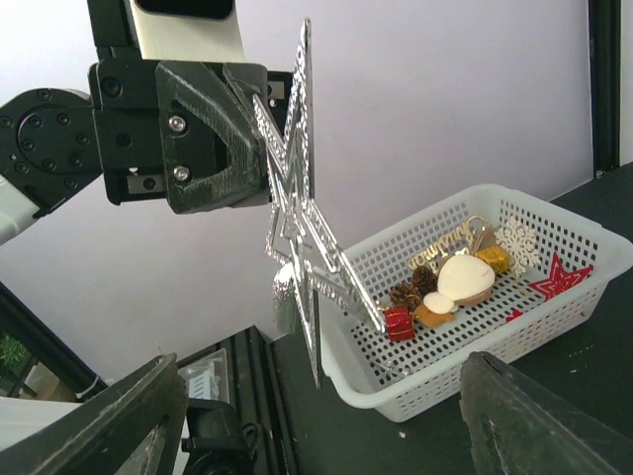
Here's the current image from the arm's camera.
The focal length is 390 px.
Input: Which is further into the scene, the spot at pixel (267,60) or the silver star located at (305,247)? Reply in plain English.
Output: The spot at pixel (267,60), by depth.
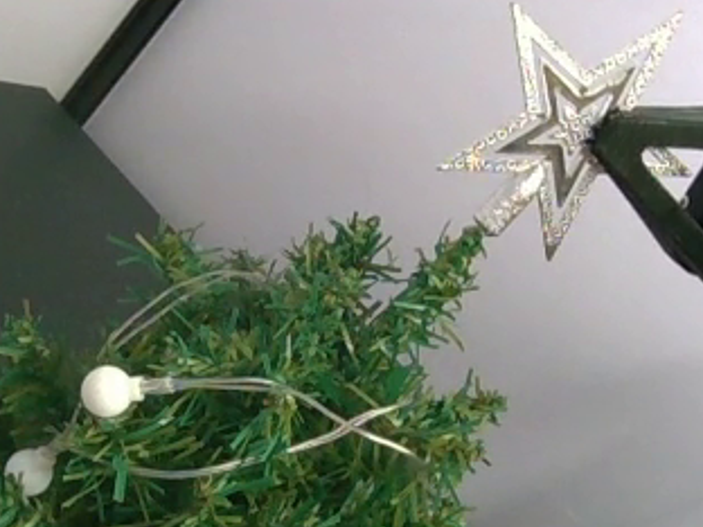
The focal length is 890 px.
Input: Which is further into the scene, the spot at pixel (138,199) or the silver star located at (559,124)? Reply in plain English.
Output: The spot at pixel (138,199), by depth.
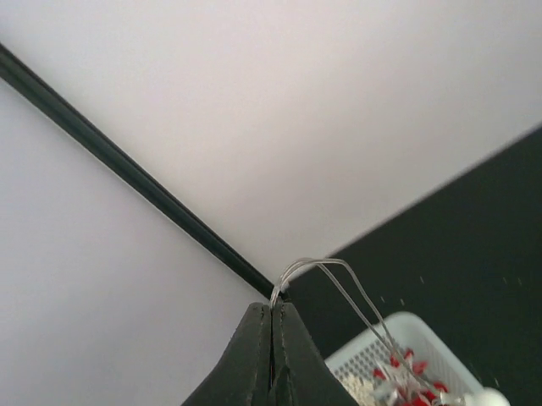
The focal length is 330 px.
Input: Which is further into the scene, the spot at pixel (466,100) or the spot at pixel (71,46)? Reply in plain English.
Output: The spot at pixel (466,100), by depth.
